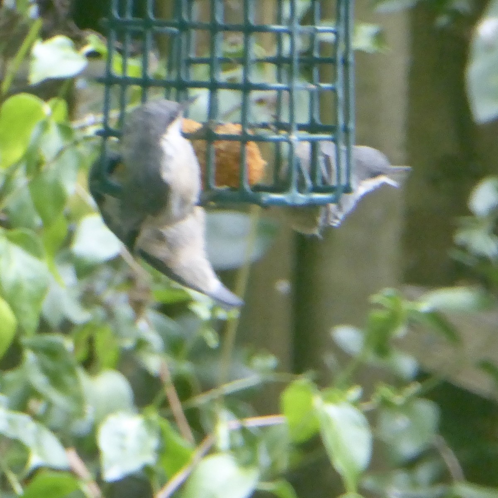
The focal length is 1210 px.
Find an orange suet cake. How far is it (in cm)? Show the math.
Pixel: (227, 155)
Edge pixels: (184, 124), (261, 178)
Apparent span = sqrt((261 - 184)^2 + (178 - 124)^2) = 94 px
Real span: about 4.4 cm
Depth = focal length * real span / apparent span = 1210 * 4.4 / 94 = 56.6 cm
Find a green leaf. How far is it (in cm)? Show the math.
Pixel: (345, 439)
Edge pixels: (334, 403), (356, 489)
Apparent span = sqrt((356 - 334)^2 + (489 - 403)^2) = 89 px
Real span: about 4.3 cm
Depth = focal length * real span / apparent span = 1210 * 4.3 / 89 = 58.5 cm
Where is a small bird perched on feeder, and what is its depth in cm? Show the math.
Pixel: (159, 198)
Edge pixels: (129, 113), (225, 307)
Apparent span = sqrt((225 - 129)^2 + (307 - 113)^2) = 216 px
Real span: about 9.2 cm
Depth = focal length * real span / apparent span = 1210 * 9.2 / 216 = 51.5 cm
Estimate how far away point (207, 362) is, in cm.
78.4
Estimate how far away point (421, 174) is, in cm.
86.4
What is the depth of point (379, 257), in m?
0.794
